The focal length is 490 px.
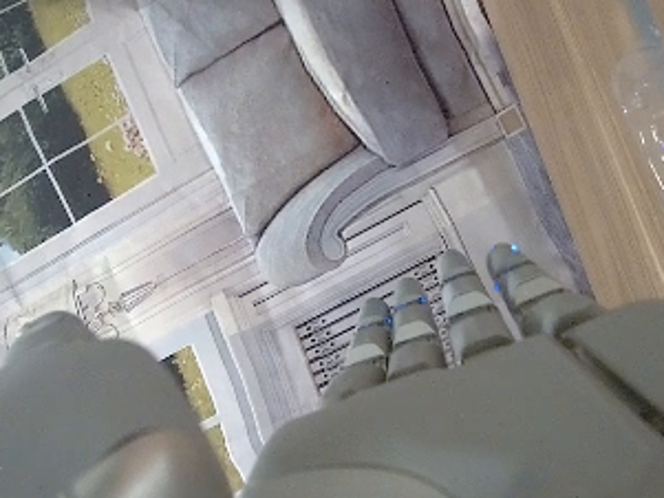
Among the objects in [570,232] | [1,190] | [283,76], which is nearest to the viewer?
[570,232]

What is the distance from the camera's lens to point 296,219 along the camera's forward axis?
0.574 metres

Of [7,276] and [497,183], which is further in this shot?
[7,276]

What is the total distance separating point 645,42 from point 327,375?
0.412m

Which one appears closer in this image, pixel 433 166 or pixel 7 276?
pixel 433 166

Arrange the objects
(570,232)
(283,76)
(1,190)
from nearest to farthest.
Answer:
(570,232) → (283,76) → (1,190)

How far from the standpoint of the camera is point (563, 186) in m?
0.489

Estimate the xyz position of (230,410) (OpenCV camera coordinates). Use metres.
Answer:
(-0.117, 0.173, 0.570)

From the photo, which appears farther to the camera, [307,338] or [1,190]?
[1,190]

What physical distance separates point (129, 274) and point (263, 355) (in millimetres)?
196

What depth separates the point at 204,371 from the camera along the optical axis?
581 mm

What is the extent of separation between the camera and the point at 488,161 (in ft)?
1.774

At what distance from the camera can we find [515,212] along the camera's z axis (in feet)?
1.759

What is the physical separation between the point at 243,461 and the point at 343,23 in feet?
1.561

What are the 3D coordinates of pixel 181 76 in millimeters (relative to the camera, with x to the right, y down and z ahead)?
(-180, -191, 588)

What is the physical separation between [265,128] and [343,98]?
0.316 ft

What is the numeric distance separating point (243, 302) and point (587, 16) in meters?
0.425

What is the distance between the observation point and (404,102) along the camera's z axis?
0.552 m

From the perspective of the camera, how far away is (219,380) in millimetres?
576

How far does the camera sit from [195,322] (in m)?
0.588

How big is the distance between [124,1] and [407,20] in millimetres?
349

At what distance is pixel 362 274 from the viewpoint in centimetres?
56.2

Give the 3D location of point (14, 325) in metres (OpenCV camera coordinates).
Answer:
(-0.411, 0.090, 0.635)
